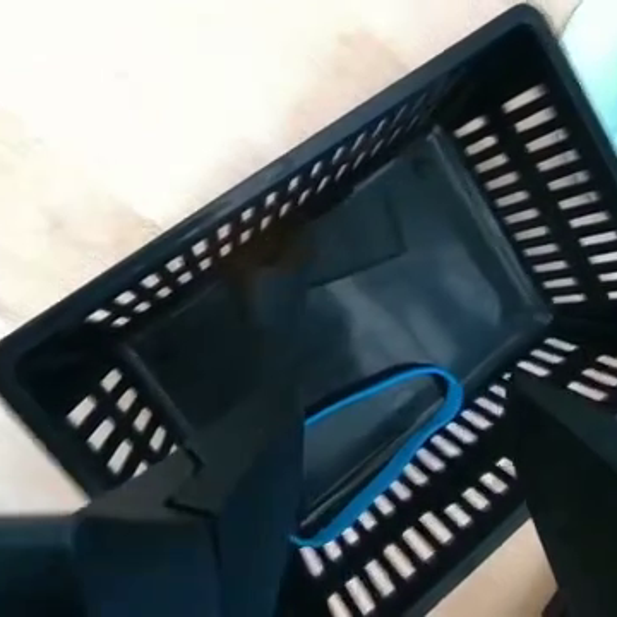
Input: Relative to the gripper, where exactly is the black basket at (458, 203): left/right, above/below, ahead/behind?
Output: Right 2.4 centimetres / up 2.1 centimetres / forward 10.0 centimetres.
